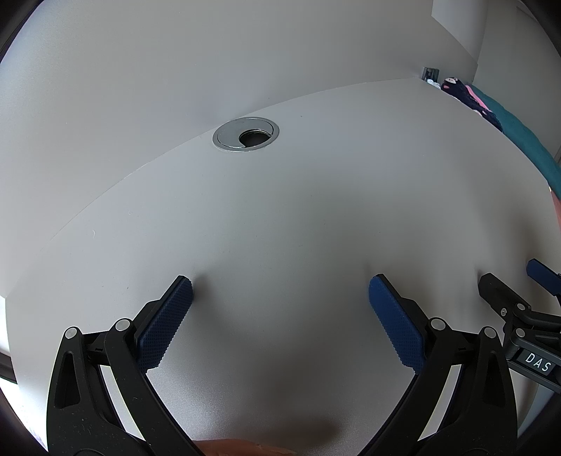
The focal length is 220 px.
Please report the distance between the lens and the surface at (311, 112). I'd say 223 mm.
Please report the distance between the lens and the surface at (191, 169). I'd say 169 mm.
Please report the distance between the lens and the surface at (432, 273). I'd say 115 mm.
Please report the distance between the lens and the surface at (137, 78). I'd say 115 mm.
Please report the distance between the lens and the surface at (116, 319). I'd say 98 mm.
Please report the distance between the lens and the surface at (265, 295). I'd say 112 mm.
